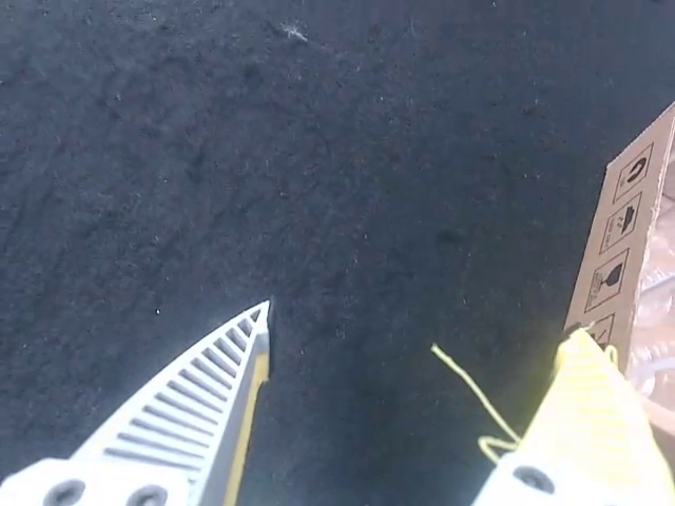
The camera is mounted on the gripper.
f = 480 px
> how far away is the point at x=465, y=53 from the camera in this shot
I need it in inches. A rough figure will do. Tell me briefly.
The z-distance from the camera to the point at x=465, y=53 is 11 in.
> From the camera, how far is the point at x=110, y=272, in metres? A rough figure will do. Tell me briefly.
The distance from the camera to the point at x=110, y=272 is 0.20 m.
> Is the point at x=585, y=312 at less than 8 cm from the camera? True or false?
False.
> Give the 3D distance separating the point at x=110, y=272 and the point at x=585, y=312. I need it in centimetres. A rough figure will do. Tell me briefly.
The estimated distance from the point at x=585, y=312 to the point at x=110, y=272 is 20 cm.
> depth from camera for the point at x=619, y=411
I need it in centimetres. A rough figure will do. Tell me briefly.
The point at x=619, y=411 lies at roughly 9 cm from the camera.
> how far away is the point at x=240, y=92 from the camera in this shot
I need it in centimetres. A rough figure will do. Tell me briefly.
Measured from the camera, the point at x=240, y=92 is 25 cm away.
